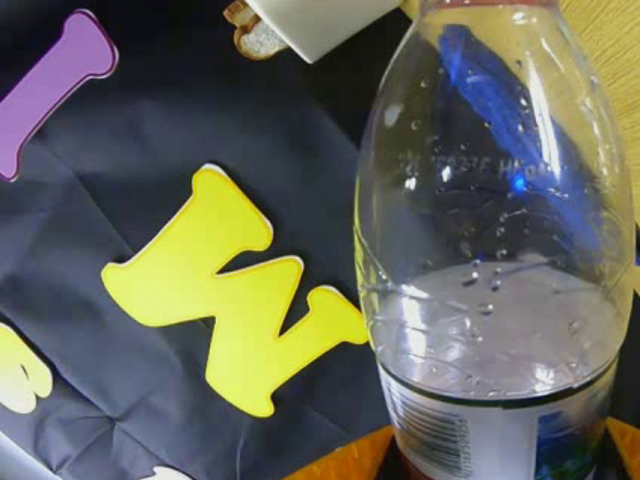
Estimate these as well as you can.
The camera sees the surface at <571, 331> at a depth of 85 millimeters.
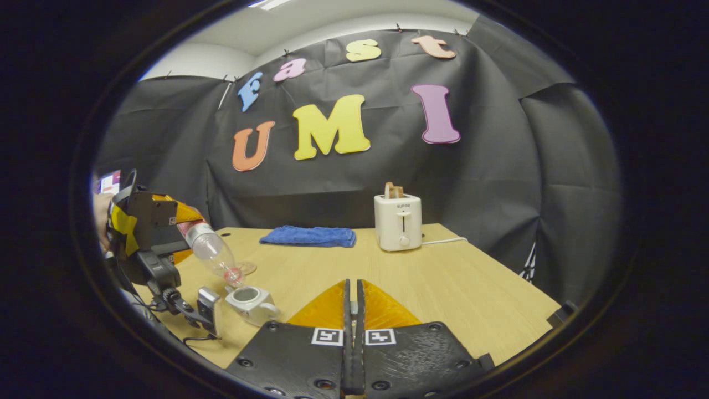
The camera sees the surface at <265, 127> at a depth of 819 millimeters.
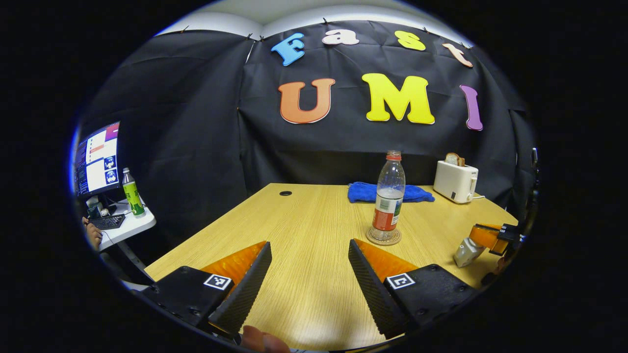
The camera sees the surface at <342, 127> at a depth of 667 millimeters.
